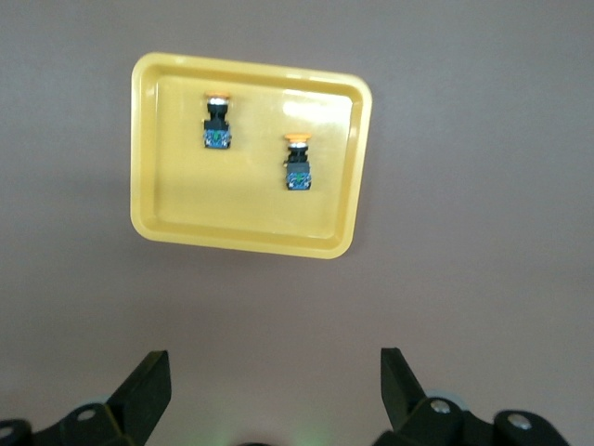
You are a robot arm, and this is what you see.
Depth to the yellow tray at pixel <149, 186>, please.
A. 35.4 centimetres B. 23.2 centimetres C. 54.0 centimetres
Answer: C.
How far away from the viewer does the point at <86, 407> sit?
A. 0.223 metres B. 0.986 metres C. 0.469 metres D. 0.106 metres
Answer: D.
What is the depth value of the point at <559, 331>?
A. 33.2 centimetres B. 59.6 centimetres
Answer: B.
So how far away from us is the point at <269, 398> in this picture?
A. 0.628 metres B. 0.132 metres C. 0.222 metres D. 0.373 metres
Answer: A.
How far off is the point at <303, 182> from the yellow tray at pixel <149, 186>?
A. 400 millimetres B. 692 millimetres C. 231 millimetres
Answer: C.
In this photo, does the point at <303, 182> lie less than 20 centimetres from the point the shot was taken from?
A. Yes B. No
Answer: B.
